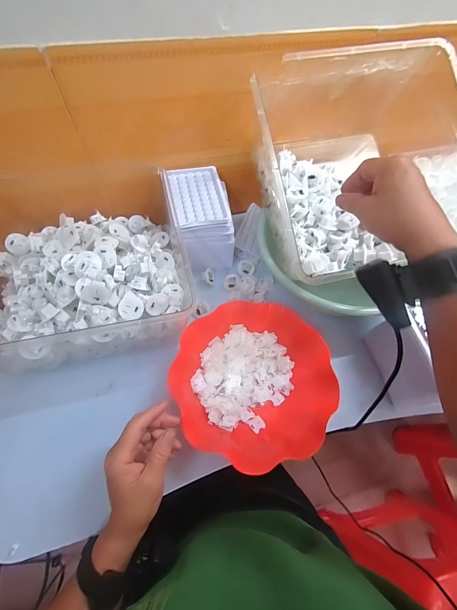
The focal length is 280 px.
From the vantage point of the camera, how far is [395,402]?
0.422 m

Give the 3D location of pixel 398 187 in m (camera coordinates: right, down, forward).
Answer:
(0.151, -0.104, 0.245)

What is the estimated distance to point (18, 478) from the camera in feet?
1.154

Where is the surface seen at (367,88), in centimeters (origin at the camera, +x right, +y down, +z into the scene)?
(22.7, -35.3, 45.2)

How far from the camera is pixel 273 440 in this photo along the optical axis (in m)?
0.377

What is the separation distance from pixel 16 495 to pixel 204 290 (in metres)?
0.382

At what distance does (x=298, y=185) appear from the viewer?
43.9 centimetres

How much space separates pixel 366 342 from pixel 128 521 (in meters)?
0.416

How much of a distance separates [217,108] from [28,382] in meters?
0.498

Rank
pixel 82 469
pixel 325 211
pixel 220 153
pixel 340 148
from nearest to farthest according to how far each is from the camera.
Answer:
1. pixel 82 469
2. pixel 325 211
3. pixel 220 153
4. pixel 340 148

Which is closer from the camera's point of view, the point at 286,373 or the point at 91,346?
the point at 91,346

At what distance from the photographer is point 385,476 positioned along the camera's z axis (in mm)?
1001

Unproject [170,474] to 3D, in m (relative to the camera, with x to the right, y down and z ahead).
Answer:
(-0.075, 0.221, 0.362)

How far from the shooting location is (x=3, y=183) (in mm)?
461

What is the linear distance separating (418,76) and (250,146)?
10.85 inches

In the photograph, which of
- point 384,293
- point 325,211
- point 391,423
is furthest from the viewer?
point 391,423

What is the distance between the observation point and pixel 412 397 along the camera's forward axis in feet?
1.338

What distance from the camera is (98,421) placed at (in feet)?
1.316

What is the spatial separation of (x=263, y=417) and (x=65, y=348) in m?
0.300

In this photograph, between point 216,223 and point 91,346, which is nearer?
point 91,346

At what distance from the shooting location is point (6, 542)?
0.318 metres

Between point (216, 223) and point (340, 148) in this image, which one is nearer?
point (216, 223)

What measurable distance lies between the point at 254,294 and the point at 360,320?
0.189m
